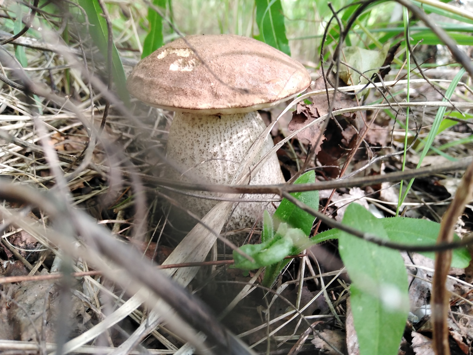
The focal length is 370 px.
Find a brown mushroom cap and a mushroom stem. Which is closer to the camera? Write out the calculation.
Brown mushroom cap: pixel (229, 64), depth ≈ 17.0 cm
Mushroom stem: pixel (220, 157), depth ≈ 20.2 cm
Comparison: 17.0 < 20.2
Closer to the camera: brown mushroom cap
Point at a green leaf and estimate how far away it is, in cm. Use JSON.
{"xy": [409, 237], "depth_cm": 14.2}
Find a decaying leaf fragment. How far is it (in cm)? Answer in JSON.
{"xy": [361, 63], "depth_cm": 23.4}
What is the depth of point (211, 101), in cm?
16.3
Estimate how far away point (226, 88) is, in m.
0.164
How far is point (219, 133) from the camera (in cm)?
20.0
